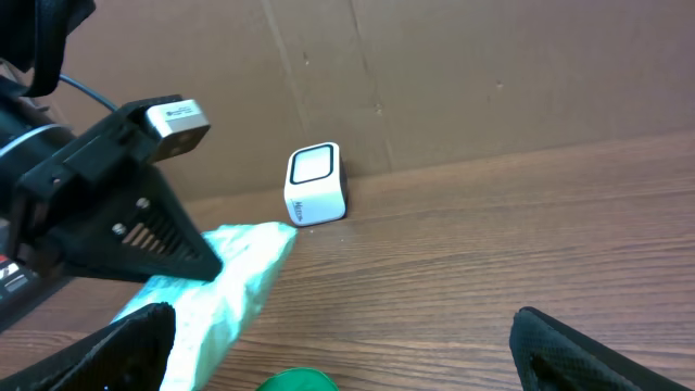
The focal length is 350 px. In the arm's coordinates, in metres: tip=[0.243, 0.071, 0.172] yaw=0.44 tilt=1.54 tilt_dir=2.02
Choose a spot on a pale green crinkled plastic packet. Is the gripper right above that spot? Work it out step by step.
Pale green crinkled plastic packet: pixel (218, 305)
Spot straight below the gripper: below the picture
Error right in the picture ≈ -0.087 m
Error up in the picture ≈ 0.078 m
Picture right, in the arm's axes = (cos(yaw), sin(yaw)) = (cos(0.44), sin(0.44)) = (0.905, 0.426)
Picture up, in the arm's axes = (-sin(yaw), cos(yaw)) = (-0.426, 0.905)
Move = error right × picture right + error up × picture up = -0.087 × (0.905, 0.426) + 0.078 × (-0.426, 0.905) = (-0.112, 0.034) m
Target = tip + move = (0.243, 0.071) + (-0.112, 0.034) = (0.131, 0.105) m
Length of the move = √((-0.112)² + 0.034²) = 0.117 m
Lined up (within 0.02 m)? 0.117 ≥ 0.02, so no
